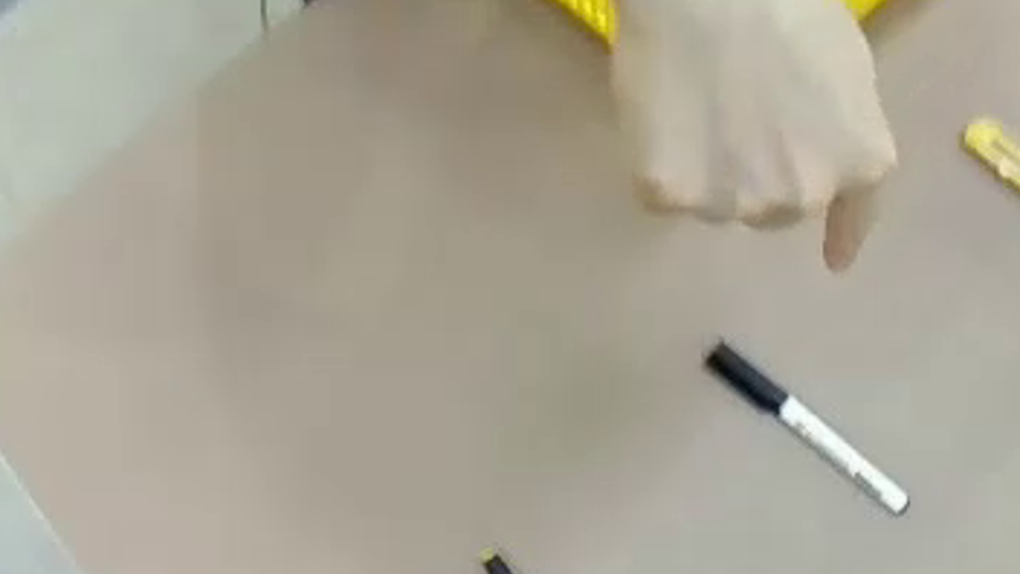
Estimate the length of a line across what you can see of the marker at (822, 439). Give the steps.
Real size ≈ 13.5 cm
Opposite edges: (711, 351), (904, 504)
Size in the image = √((904 − 711)² + (504 − 351)²) = 246 px
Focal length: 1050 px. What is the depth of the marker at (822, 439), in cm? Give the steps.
Depth = focal length × real size ÷ size in the image = 1050 × 13.5 ÷ 246 = 57.6 cm
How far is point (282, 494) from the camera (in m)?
0.532
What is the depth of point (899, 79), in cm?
64.1
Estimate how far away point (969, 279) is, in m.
0.600
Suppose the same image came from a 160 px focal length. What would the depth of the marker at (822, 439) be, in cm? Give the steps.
Depth = focal length × real size ÷ size in the image = 160 × 13.5 ÷ 246 = 8.8 cm
